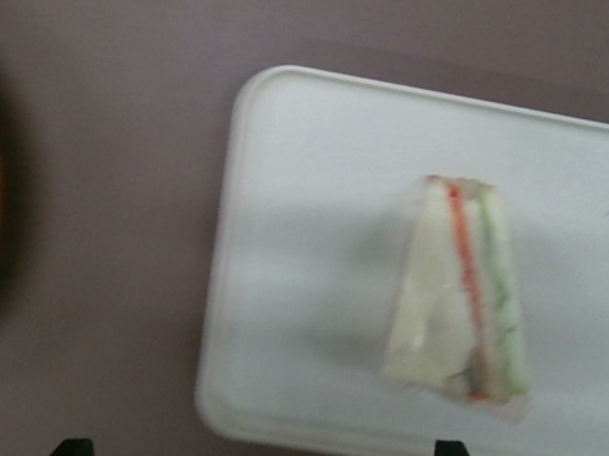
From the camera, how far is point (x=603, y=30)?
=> About 0.360 m
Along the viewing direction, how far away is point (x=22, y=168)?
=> About 0.384 m
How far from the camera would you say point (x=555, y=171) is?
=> About 0.375 m
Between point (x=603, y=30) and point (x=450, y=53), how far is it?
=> About 0.096 m
